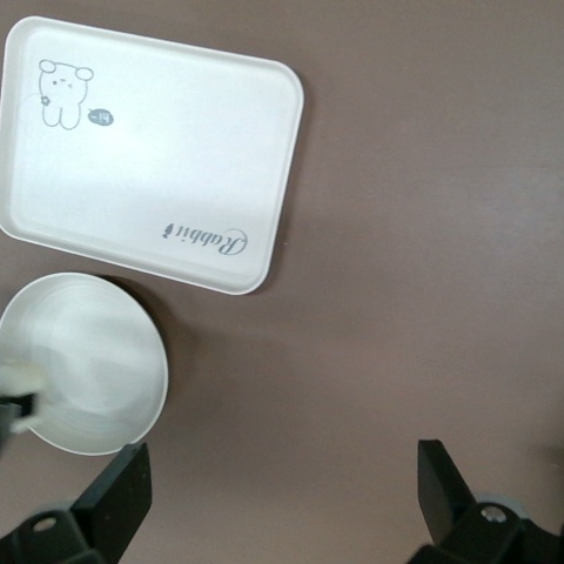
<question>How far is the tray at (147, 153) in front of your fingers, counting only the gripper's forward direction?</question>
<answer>0.308 meters.</answer>
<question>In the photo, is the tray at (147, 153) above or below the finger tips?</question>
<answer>Above.</answer>
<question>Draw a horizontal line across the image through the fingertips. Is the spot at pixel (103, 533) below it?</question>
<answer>Yes.</answer>
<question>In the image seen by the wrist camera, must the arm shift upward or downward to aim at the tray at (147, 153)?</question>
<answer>Up.</answer>
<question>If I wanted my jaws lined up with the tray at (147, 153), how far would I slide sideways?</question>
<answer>0.152 meters left.</answer>
